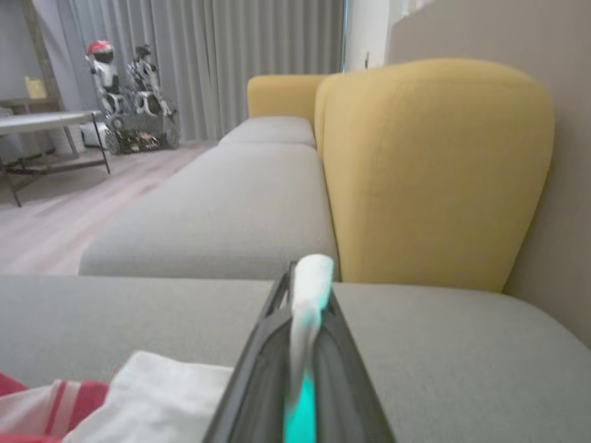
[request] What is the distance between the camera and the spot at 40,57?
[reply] about 2.816 m
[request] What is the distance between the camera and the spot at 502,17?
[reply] about 0.641 m
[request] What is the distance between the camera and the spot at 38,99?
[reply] about 2.472 m
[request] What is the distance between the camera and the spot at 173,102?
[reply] about 3.417 m
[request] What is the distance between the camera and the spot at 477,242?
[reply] about 0.510 m
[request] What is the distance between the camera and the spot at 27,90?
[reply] about 2.574 m
